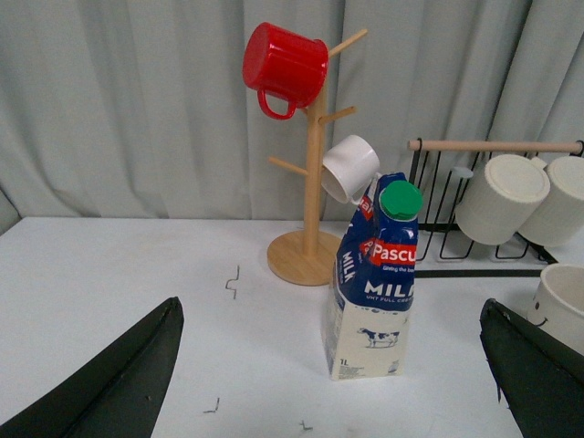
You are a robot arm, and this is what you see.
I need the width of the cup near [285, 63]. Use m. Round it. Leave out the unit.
0.09
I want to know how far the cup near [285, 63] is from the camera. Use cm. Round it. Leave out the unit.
36
